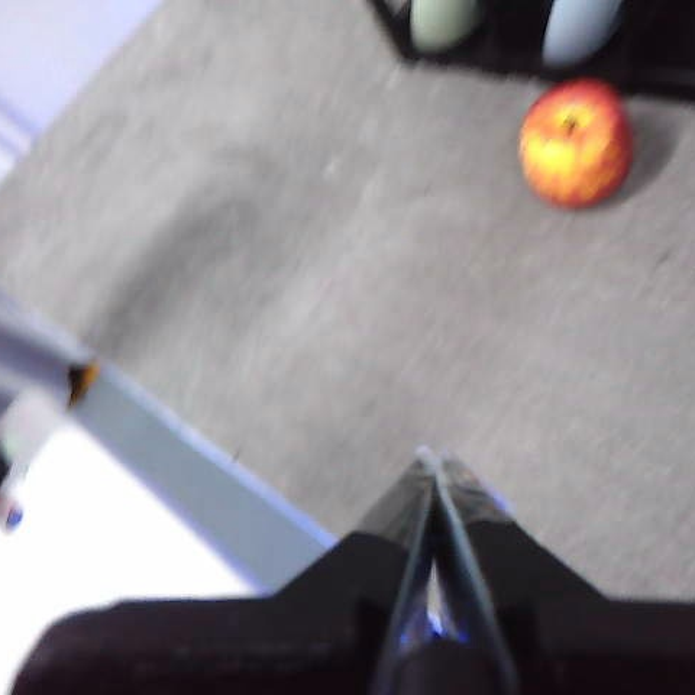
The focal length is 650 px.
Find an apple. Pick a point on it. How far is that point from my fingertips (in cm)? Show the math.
Where the fingertips would meet: at (435, 471), depth: about 13.4 cm
Apple: at (576, 141), depth: about 39.0 cm
Forward = object depth - fingertip depth = 39.0 - 13.4 = 25.6 cm
Right of the fingertips: about 8.4 cm
Down from the fingertips: about -14.8 cm
Total distance = sqrt(forward^2 + right^2 + down^2) = sqrt(25.6^2 + 8.4^2 + (-14.8)^2) = 30.7 cm
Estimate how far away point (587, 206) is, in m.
0.44
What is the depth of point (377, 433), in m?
0.42
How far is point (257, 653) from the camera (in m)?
0.05
